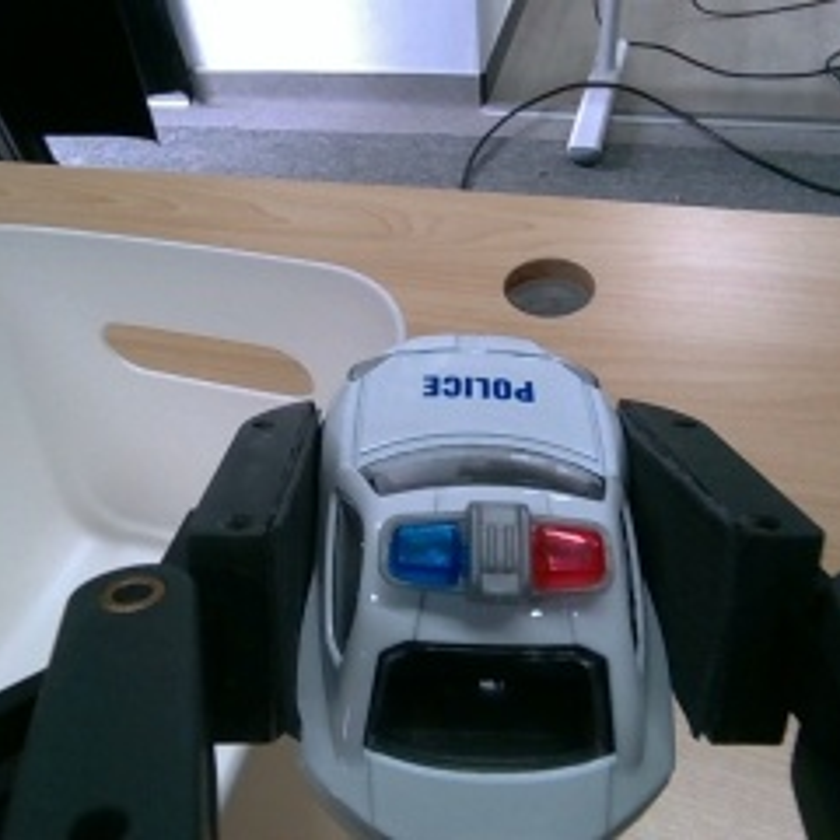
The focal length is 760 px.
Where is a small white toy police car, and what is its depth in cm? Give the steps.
Location: (488, 684)
Edge pixels: (313, 588), (642, 588)
Apparent size = 642 - 313 = 329 px
Real size ≈ 3.6 cm
Depth = focal length · real size / apparent size = 760 · 3.6 / 329 = 8.3 cm
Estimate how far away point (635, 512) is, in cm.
9.2
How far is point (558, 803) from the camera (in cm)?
7.0
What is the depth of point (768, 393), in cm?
35.5
